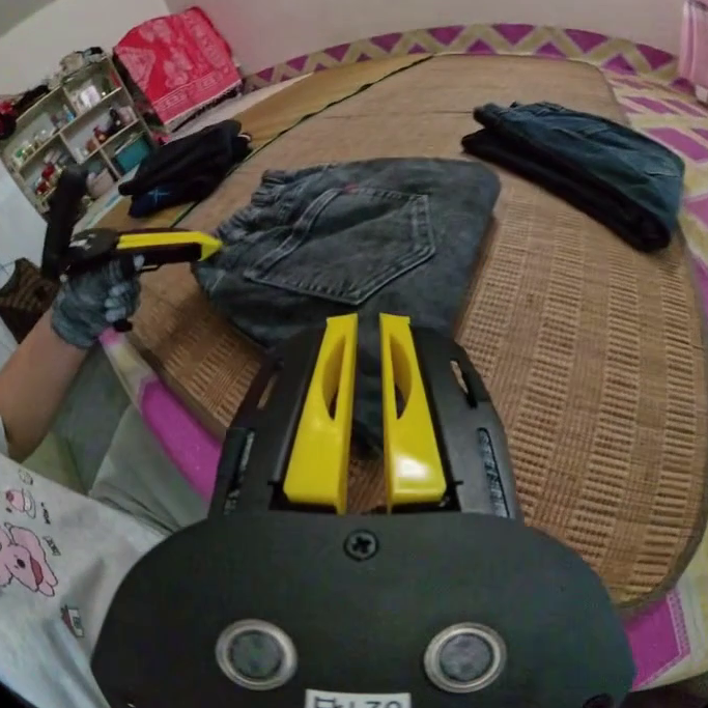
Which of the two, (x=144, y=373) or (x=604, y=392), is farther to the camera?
(x=144, y=373)

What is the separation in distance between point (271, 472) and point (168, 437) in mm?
316

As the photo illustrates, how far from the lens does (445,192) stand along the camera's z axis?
0.883 ft

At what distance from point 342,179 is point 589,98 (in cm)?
85.1

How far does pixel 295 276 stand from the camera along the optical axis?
28.8 cm

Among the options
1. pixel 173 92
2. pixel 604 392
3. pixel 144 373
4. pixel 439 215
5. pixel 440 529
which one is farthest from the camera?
pixel 173 92

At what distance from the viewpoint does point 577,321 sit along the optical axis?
0.719 feet

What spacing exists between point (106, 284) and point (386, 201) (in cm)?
33.4

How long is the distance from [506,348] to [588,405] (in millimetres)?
85

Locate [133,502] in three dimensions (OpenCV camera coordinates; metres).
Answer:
(-0.396, 0.277, 0.407)

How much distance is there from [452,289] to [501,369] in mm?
79

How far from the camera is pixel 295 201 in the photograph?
34.4 centimetres

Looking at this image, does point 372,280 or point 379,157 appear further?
point 379,157

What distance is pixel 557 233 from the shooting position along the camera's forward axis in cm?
27.0

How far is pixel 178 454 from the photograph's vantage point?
0.29m

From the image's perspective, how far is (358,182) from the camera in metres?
0.33

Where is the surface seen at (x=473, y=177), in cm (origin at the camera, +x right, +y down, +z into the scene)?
(13.4, -19.4, 27.1)

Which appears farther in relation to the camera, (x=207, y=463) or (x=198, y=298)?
(x=198, y=298)

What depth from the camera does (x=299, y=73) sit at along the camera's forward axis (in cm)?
163.3

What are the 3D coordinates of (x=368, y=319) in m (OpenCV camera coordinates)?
(0.012, -0.027, 0.230)

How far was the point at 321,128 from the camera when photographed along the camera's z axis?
2.116 feet

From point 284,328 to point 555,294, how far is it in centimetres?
26.8

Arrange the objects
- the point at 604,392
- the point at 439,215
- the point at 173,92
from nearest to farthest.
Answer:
the point at 604,392
the point at 439,215
the point at 173,92
